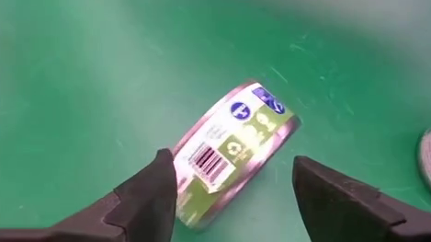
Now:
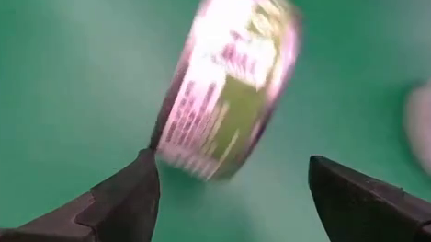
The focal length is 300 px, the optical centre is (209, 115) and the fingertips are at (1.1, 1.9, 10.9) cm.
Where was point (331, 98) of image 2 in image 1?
[351, 146]
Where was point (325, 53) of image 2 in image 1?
[342, 111]
